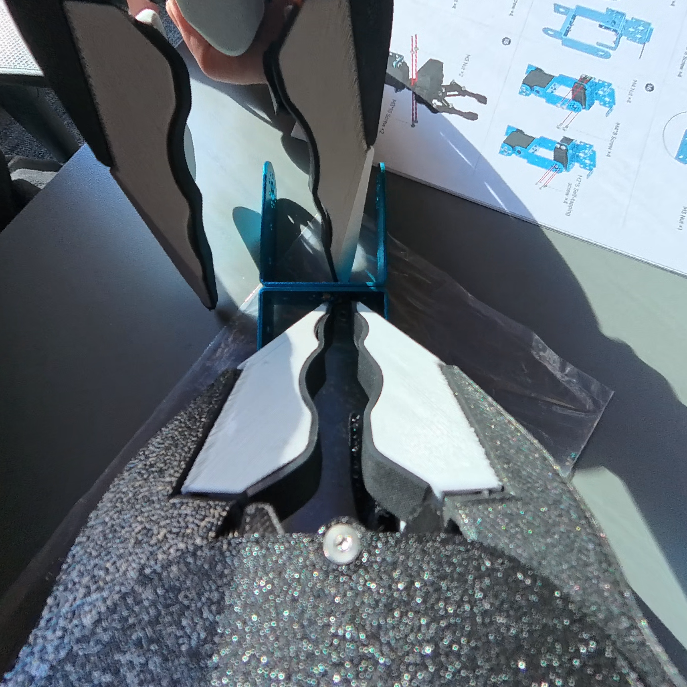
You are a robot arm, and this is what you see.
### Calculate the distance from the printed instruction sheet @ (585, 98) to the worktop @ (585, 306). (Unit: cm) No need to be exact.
12

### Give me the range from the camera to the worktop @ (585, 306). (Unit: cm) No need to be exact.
17

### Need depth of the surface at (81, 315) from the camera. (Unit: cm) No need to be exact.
16

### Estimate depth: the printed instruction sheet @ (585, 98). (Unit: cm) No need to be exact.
18

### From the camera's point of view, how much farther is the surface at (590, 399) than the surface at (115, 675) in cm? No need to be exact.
12

